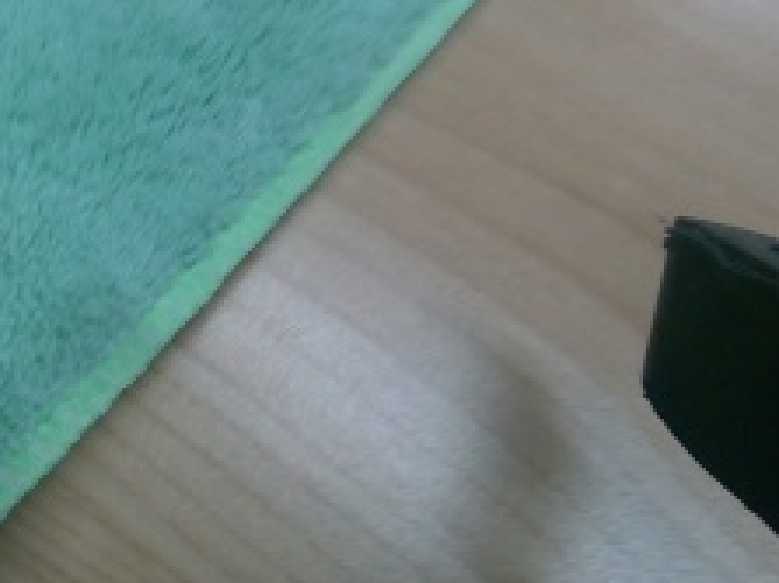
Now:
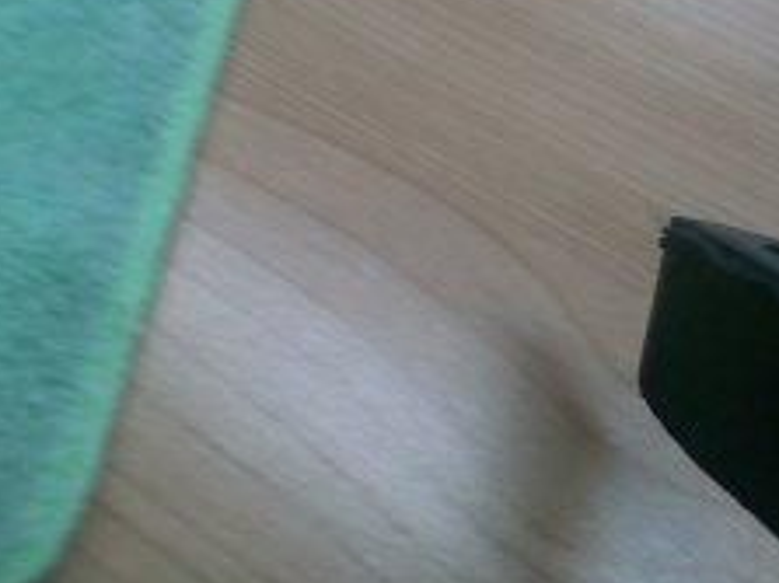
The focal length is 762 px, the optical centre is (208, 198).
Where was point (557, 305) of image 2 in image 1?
hidden
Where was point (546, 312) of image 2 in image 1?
hidden
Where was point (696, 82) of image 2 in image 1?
out of view
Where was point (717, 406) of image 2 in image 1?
on the gripper
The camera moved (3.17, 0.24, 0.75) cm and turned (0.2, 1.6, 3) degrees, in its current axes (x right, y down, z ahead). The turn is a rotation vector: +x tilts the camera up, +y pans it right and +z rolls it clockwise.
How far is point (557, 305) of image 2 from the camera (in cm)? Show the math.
Same point in image 1: hidden, so can't triangulate
Depth by eye: about 11.3 cm
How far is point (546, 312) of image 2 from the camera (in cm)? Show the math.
Same point in image 1: hidden, so can't triangulate
Depth by eye: about 11.3 cm
